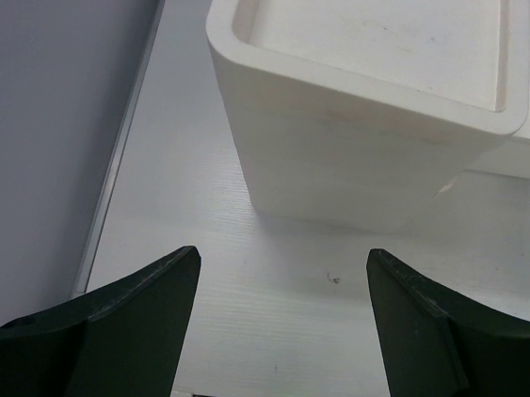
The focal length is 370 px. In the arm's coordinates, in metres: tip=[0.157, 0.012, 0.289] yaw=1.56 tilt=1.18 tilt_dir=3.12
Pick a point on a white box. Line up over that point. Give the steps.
White box: pixel (366, 89)
Going straight down, the gripper lands at: (282, 300)
Gap right in the image ≈ 0.044 m
Gap up in the image ≈ 0.095 m
Image right, in the arm's axes = (cos(yaw), sin(yaw)) = (cos(1.56), sin(1.56)) = (0.011, 1.000)
Image up, in the arm's axes = (-sin(yaw), cos(yaw)) = (-1.000, 0.011)
Move = gap right × image right + gap up × image up = 0.044 × (0.011, 1.000) + 0.095 × (-1.000, 0.011) = (-0.095, 0.045) m
Target = tip + move = (0.157, 0.012) + (-0.095, 0.045) = (0.062, 0.057) m
Distance to move = √((-0.095)² + 0.045²) = 0.105 m
Already lined up (within 0.02 m)? 0.105 ≥ 0.02, so no
